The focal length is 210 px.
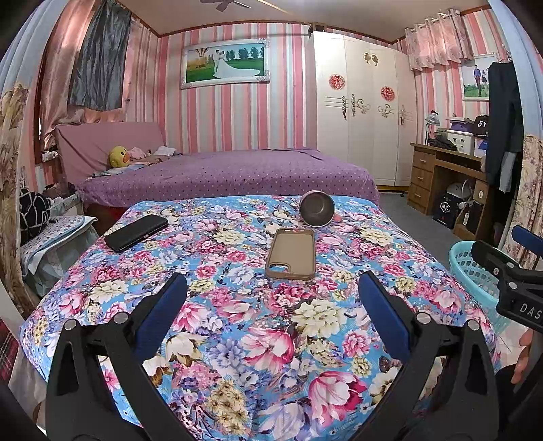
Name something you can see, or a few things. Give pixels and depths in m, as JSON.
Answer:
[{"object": "purple dotted bed", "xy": [230, 176], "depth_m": 1.121}, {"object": "black phone", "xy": [135, 232], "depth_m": 0.387}, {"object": "flowery bedspread", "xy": [237, 325], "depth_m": 0.208}, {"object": "yellow duck toy", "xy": [119, 156], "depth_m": 1.530}, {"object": "white wardrobe", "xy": [359, 111], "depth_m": 2.241}, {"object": "pink mug", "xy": [317, 207], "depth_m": 0.472}]

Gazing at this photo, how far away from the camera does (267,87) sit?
2.622m

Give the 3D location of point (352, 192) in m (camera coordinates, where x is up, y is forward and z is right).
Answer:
(0.138, 1.146, 0.466)

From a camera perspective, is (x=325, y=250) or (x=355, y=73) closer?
(x=325, y=250)

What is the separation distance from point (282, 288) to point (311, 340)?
0.303 ft

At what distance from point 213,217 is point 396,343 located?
467mm

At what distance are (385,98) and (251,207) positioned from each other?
2731 mm

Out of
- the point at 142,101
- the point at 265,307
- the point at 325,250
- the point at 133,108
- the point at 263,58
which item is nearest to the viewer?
the point at 265,307

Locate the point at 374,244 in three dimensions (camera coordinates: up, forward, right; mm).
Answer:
(-53, 364, 197)

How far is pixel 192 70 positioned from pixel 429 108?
3.449 metres

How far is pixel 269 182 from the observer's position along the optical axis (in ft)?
3.663

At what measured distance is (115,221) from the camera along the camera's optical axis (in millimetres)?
1133

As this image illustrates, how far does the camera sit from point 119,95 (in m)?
1.490

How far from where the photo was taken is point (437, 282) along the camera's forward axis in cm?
23.9

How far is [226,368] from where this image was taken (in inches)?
6.19

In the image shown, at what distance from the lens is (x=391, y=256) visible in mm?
328

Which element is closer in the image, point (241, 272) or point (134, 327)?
point (134, 327)

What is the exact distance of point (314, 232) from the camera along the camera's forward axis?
40.2 cm
